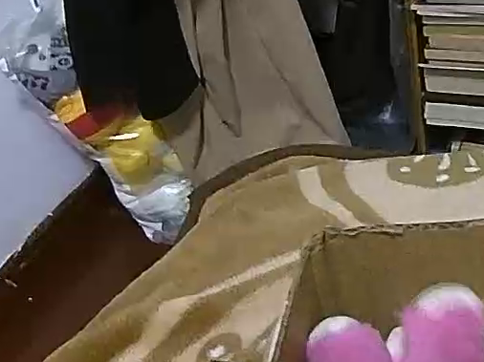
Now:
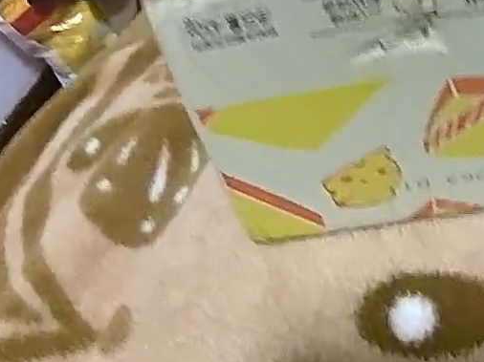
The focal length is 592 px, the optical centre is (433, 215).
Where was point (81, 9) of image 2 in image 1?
[142, 124]
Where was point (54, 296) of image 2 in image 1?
out of view
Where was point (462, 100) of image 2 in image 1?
out of view
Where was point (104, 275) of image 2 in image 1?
out of view
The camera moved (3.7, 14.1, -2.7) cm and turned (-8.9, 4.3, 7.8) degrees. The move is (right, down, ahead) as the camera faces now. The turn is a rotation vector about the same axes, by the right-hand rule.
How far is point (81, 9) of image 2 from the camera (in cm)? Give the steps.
In image 1: (142, 124)
Lens distortion: too large to triangulate
Estimated depth ≈ 82.3 cm
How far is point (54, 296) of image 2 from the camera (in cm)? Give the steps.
In image 1: out of view, so can't triangulate
Estimated depth ≈ 23.8 cm
